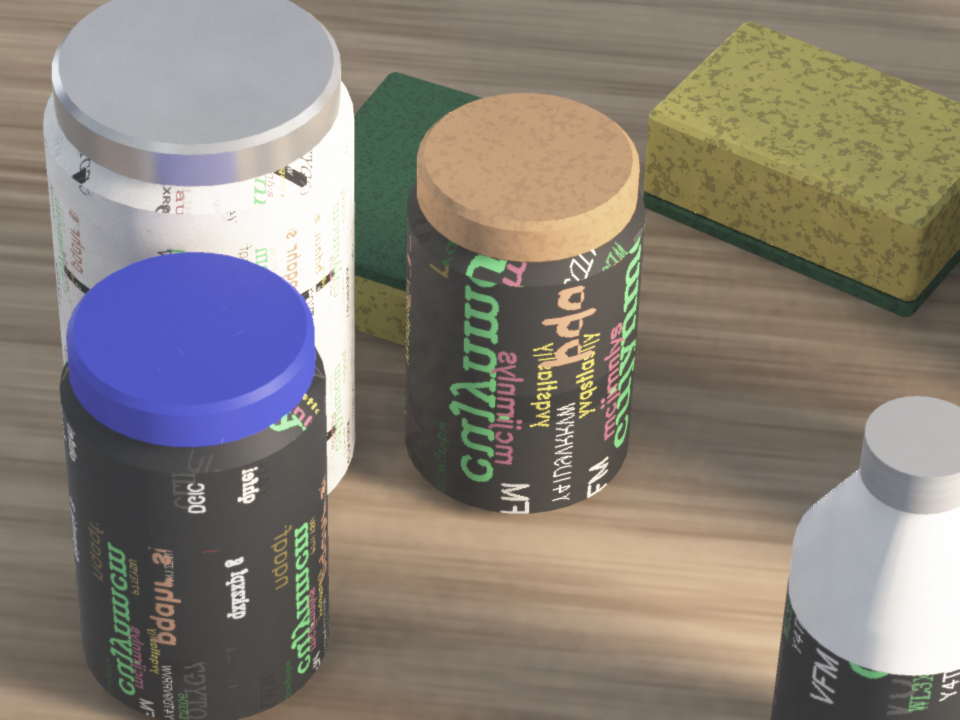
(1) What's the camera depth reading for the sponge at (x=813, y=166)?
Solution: About 103.6 cm
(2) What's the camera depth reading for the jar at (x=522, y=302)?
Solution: About 90.5 cm
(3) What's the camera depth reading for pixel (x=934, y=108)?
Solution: About 106.2 cm
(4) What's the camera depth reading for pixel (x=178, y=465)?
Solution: About 83.0 cm
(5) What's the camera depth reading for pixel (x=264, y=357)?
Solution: About 83.5 cm
